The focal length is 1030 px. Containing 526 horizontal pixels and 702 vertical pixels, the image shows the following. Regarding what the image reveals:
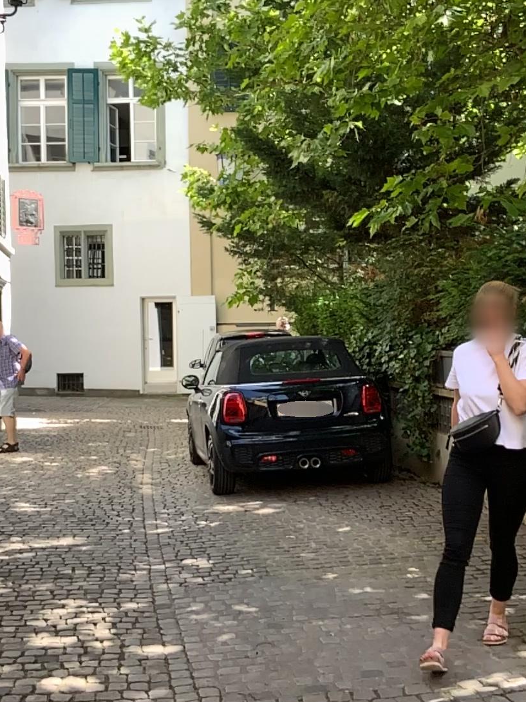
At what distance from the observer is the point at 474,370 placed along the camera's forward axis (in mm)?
4478

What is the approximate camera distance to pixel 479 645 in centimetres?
450

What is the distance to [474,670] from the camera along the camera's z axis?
13.9 feet

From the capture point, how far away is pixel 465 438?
4439 mm

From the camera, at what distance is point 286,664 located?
14.5 ft
